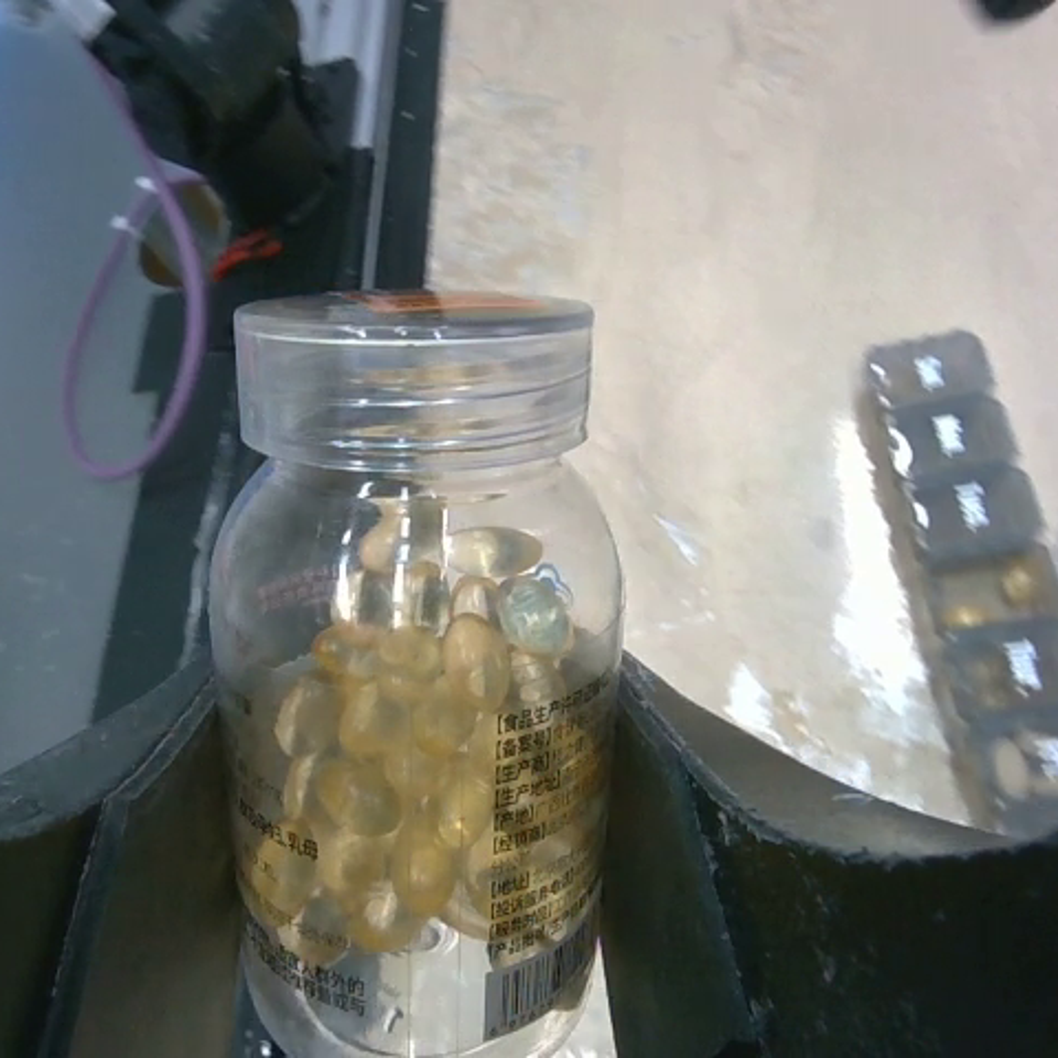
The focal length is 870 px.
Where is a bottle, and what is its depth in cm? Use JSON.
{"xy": [419, 578], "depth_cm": 8.8}
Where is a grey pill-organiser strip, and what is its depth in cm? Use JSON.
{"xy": [1012, 673], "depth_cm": 27.3}
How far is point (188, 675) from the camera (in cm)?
11.7
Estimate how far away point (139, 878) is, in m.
0.076
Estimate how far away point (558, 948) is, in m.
0.103
